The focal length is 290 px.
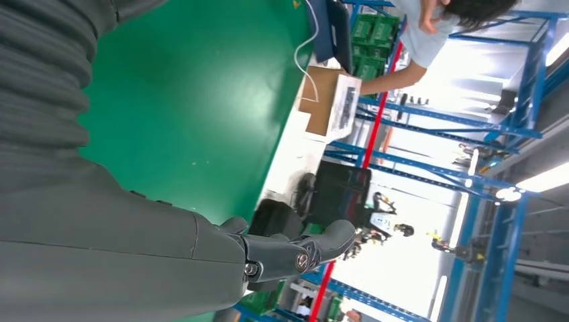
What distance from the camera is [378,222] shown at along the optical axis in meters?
3.85

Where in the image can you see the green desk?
(202, 100)

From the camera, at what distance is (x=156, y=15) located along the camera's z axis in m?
0.39
